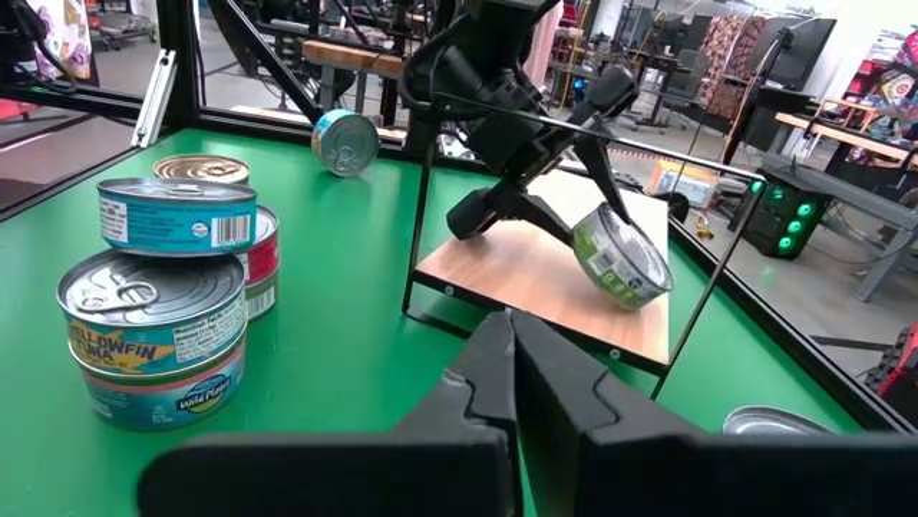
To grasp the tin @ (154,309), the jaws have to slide left.
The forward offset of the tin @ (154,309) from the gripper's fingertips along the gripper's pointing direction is 10.5 cm.
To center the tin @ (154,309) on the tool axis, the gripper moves 15.9 cm left and 4.7 cm down.
